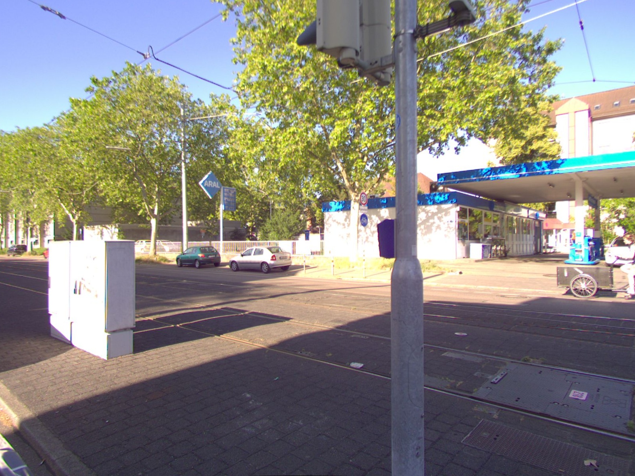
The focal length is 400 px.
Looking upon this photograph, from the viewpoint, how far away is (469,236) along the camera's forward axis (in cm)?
2477

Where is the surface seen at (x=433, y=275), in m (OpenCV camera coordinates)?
(5.16, 1.60, 17.90)

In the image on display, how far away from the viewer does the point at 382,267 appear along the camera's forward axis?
20.0 meters

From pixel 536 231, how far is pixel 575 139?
1635 centimetres

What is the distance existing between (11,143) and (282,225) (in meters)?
42.2

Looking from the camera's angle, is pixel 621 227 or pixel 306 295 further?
pixel 621 227

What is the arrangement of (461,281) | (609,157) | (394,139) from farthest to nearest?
(609,157) > (461,281) > (394,139)

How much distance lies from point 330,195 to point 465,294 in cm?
5031

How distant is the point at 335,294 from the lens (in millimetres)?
10587

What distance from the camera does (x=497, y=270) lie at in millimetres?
18449

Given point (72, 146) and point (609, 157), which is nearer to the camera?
point (609, 157)

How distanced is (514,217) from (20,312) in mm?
34128

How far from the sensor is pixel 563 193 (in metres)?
28.7

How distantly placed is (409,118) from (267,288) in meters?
10.6

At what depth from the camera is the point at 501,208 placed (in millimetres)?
29315

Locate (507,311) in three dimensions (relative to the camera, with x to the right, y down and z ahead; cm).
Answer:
(367, 139, 782)

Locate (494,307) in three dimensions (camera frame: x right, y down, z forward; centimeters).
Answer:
(368, 141, 842)

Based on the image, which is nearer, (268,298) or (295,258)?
(268,298)

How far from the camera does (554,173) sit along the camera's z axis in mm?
19878

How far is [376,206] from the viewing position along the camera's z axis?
26.2 metres

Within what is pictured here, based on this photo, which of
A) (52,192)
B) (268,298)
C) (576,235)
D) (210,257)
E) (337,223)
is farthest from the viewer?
(576,235)

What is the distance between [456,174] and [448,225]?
2.85m

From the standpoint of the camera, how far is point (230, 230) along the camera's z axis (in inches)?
2233
